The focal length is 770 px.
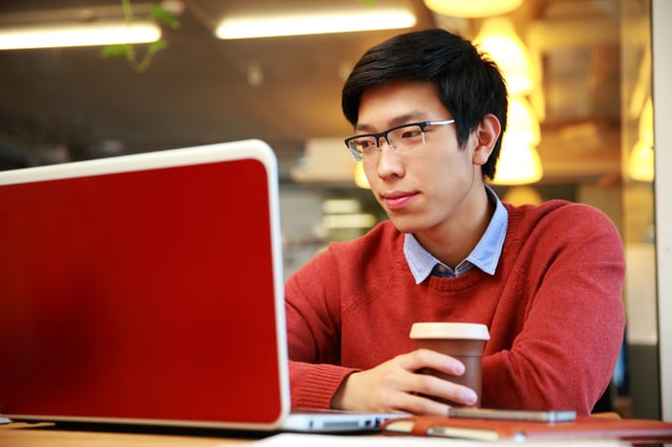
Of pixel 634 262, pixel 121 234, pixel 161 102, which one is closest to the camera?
pixel 121 234

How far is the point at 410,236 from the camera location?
1.47m

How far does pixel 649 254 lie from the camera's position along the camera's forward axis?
229cm

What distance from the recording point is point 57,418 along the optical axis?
935mm

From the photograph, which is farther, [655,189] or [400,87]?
[655,189]

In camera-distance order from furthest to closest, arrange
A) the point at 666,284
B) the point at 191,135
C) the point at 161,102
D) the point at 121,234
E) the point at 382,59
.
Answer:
the point at 191,135, the point at 161,102, the point at 666,284, the point at 382,59, the point at 121,234

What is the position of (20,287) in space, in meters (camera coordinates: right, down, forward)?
(-0.39, 0.08, 0.94)

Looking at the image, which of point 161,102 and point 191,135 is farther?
point 191,135

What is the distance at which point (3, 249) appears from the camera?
37.6 inches

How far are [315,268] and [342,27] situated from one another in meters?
3.36

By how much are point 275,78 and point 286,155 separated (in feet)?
8.68

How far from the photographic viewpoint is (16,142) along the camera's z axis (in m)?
7.58

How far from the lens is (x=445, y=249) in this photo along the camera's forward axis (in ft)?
4.79

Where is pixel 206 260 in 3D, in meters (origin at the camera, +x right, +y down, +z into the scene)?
(-0.14, 0.04, 0.81)

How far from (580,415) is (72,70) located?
5.27 m

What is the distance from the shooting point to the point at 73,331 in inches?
35.5

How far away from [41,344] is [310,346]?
635 millimetres

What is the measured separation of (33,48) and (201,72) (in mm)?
1253

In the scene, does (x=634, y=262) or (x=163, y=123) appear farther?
(x=163, y=123)

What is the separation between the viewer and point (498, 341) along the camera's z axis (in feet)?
4.32

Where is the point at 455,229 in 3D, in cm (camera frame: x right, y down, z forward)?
(23, 1, 146)

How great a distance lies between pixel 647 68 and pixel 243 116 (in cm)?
554

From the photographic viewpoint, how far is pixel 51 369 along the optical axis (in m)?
0.92
